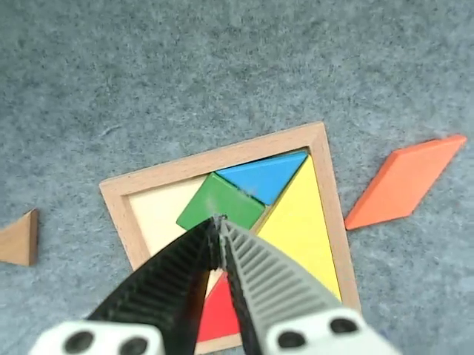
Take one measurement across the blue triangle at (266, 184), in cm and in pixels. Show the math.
Real size ≈ 2.4 cm
Edge pixels: (260, 159), (271, 203)
Size in the image = √((271 − 260)² + (203 − 159)²) = 45 px
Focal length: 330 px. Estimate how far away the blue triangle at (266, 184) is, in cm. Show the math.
Depth = focal length × real size ÷ size in the image = 330 × 2.4 ÷ 45 = 17.6 cm
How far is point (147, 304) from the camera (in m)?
0.086
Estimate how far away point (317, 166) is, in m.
0.173
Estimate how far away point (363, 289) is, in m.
0.204
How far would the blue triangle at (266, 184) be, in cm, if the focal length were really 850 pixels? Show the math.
Depth = focal length × real size ÷ size in the image = 850 × 2.4 ÷ 45 = 45.3 cm
